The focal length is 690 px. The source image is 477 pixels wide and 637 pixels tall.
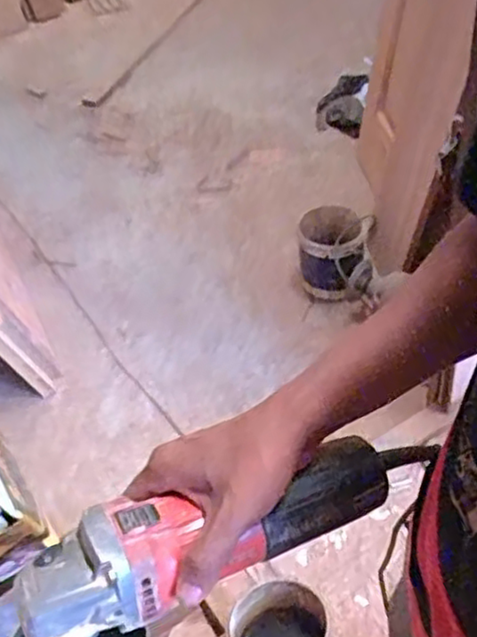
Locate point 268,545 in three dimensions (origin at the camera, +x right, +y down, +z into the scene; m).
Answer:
(0.018, 0.143, 0.420)

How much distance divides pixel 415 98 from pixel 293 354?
30.85 inches

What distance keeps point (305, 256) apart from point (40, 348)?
0.790m

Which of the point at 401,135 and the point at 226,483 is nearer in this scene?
the point at 226,483

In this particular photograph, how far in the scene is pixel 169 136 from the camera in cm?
286.6

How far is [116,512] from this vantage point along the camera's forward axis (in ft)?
1.344

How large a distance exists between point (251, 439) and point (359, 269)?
1.550 metres

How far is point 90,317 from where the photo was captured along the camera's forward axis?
7.259 feet

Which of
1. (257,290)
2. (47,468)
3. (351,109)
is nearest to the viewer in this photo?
(47,468)

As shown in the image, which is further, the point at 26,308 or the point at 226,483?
the point at 26,308

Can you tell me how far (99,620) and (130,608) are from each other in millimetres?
18

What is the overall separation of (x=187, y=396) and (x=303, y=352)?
0.356 metres

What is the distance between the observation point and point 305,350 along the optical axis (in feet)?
6.467

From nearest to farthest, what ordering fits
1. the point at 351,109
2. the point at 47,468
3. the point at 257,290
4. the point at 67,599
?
1. the point at 67,599
2. the point at 47,468
3. the point at 257,290
4. the point at 351,109

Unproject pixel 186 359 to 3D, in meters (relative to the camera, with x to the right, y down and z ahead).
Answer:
(-0.141, 0.121, 1.958)

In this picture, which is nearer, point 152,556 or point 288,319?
point 152,556

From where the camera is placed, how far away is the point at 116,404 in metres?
1.974

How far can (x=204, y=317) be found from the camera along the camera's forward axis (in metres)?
2.068

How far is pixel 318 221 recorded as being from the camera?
208.1 cm

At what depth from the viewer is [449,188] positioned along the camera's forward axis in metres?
1.236

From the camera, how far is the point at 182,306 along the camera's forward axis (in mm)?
2135

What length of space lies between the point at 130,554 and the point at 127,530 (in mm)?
15

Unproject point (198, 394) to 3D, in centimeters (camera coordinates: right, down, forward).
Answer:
(-10.4, 21.0, 187.9)
